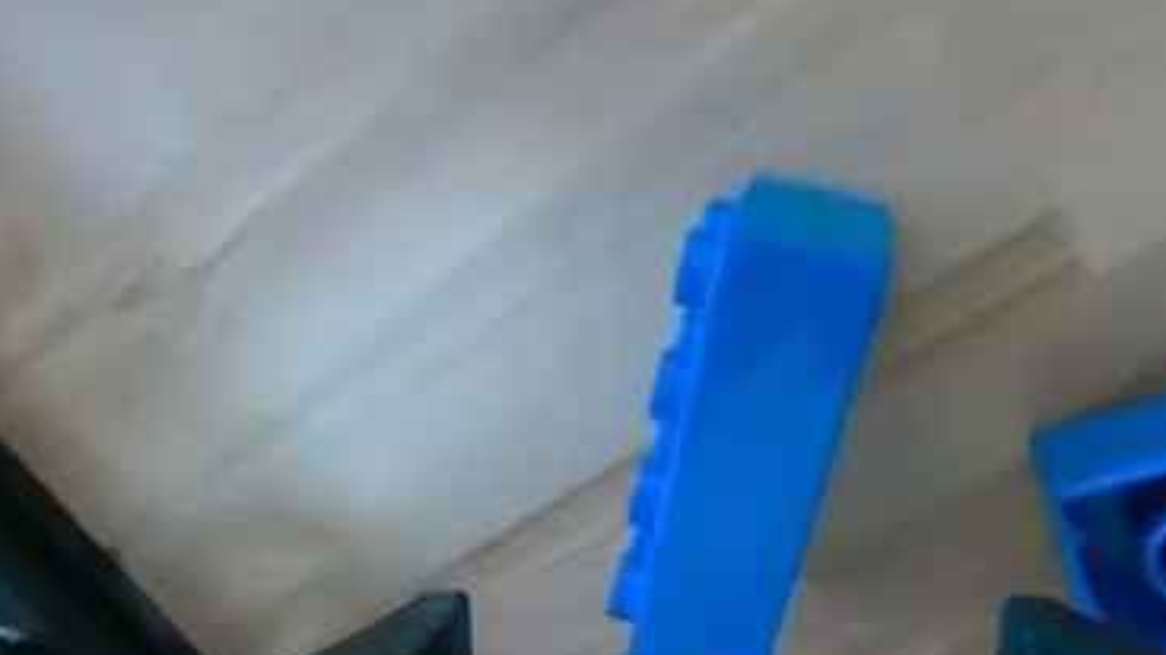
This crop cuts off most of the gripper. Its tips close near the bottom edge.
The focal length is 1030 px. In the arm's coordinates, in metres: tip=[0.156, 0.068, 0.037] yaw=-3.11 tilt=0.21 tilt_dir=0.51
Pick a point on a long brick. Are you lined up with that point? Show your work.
Long brick: at (751, 434)
Spot straight below the gripper: (774, 550)
Offset right in the image ~ -0.003 m
Offset up in the image ~ 0.016 m
Image right, in the arm's axes = (cos(yaw), sin(yaw)) = (cos(-3.11), sin(-3.11)) = (-1.000, -0.032)
Image up, in the arm's axes = (-sin(yaw), cos(yaw)) = (0.032, -1.000)
Move = offset right * image right + offset up * image up = -0.003 * (-1.000, -0.032) + 0.016 * (0.032, -1.000) = (0.004, -0.016) m
Goal = tip + move = (0.156, 0.068) + (0.004, -0.016) = (0.160, 0.052) m
Distance to move = sqrt(0.004**2 + (-0.016)**2) = 0.016 m
Lined up (within 0.02 m)? 0.016 < 0.02, so yes
